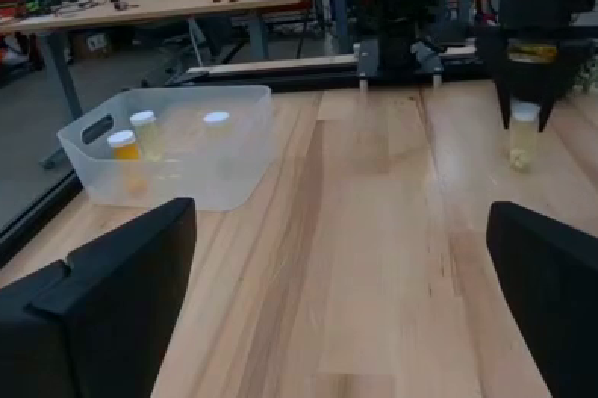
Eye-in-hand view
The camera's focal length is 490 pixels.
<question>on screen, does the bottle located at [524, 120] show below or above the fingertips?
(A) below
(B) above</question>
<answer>(B)</answer>
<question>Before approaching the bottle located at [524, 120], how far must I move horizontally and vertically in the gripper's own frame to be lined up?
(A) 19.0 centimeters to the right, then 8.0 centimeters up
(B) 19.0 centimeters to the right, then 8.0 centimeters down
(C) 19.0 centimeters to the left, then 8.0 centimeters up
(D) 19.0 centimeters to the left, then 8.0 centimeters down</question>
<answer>(B)</answer>
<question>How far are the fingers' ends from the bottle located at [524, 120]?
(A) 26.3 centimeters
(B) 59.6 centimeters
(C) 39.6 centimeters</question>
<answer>(C)</answer>
